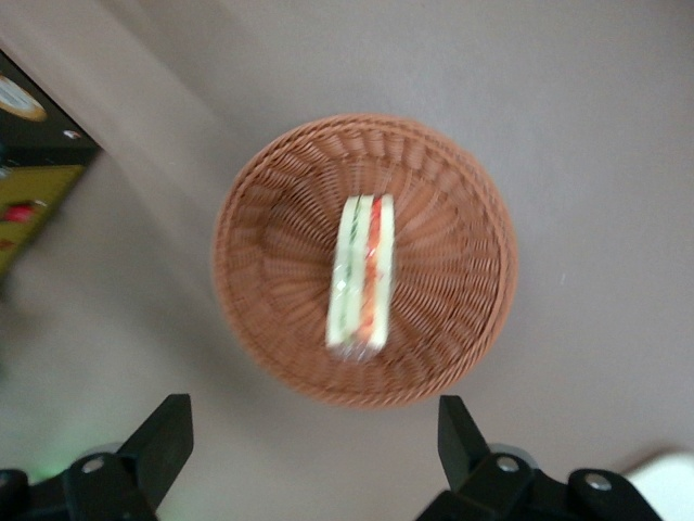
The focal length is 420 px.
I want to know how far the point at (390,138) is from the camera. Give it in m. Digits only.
0.383
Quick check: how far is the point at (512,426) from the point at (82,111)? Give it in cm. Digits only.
58.7
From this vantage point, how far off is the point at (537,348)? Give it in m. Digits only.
0.460
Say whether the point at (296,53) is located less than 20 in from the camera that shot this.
Yes
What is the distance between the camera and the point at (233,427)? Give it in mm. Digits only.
525
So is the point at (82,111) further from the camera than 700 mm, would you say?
No
